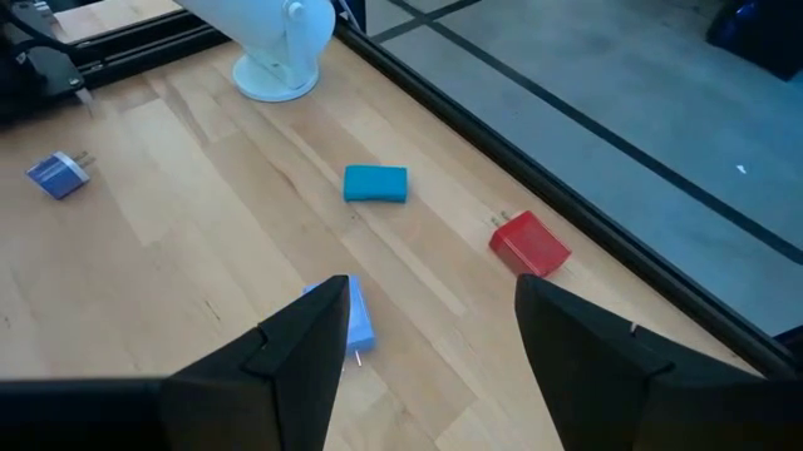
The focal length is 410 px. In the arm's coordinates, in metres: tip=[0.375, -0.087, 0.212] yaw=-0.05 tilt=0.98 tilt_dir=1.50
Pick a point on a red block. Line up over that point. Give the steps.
Red block: at (525, 244)
Spot straight below the gripper: (404, 430)
Error right in the picture ~ 0.107 m
Error up in the picture ~ 0.147 m
Picture right, in the arm's axes = (cos(yaw), sin(yaw)) = (cos(-0.05), sin(-0.05)) = (0.999, -0.050)
Picture up, in the arm's axes = (-sin(yaw), cos(yaw)) = (0.050, 0.999)
Move = error right * picture right + error up * picture up = 0.107 * (0.999, -0.050) + 0.147 * (0.050, 0.999) = (0.114, 0.142) m
New position = tip + move = (0.375, -0.087) + (0.114, 0.142) = (0.489, 0.055) m
Distance to move = sqrt(0.114**2 + 0.142**2) = 0.182 m
Lined up before the move (within 0.02 m)? 0.182 >= 0.02, so no
